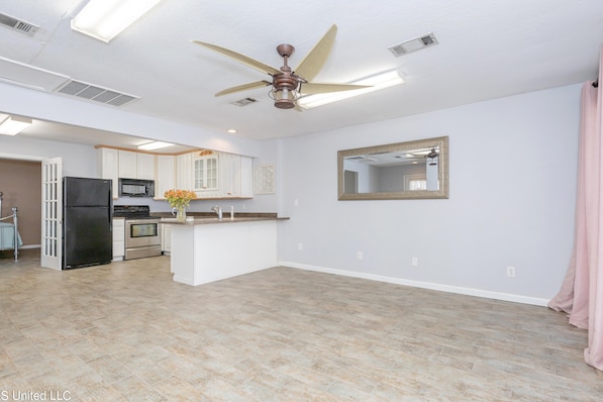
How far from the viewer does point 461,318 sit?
10.5ft

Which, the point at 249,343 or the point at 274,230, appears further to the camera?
the point at 274,230

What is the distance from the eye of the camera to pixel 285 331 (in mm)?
2897

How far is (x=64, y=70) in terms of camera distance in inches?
119

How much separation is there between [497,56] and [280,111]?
2.57 meters

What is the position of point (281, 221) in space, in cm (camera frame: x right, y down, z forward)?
(-39, 40, 609)

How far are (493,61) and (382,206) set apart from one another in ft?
8.15

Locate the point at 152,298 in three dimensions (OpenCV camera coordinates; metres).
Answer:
(-1.85, 1.21, 3.93)

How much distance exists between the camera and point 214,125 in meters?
5.13

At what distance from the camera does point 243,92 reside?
11.9 feet

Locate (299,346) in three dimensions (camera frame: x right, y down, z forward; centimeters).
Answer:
(-2, 120, 259)

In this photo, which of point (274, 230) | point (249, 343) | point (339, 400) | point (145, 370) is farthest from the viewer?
point (274, 230)

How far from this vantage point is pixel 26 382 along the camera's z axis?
2084 millimetres

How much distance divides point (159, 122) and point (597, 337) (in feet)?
17.6

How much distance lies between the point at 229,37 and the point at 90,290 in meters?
3.85

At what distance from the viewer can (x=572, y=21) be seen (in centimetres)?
223

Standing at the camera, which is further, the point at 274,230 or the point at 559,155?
the point at 274,230

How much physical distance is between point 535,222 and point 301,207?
11.5ft

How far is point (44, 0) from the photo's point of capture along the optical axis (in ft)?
6.60

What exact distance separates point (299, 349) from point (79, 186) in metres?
5.47

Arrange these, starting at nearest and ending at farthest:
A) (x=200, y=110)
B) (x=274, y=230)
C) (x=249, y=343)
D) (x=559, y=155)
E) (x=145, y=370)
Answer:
(x=145, y=370) → (x=249, y=343) → (x=559, y=155) → (x=200, y=110) → (x=274, y=230)

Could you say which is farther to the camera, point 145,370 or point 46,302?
point 46,302

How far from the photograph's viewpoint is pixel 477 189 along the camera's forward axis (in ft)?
13.2
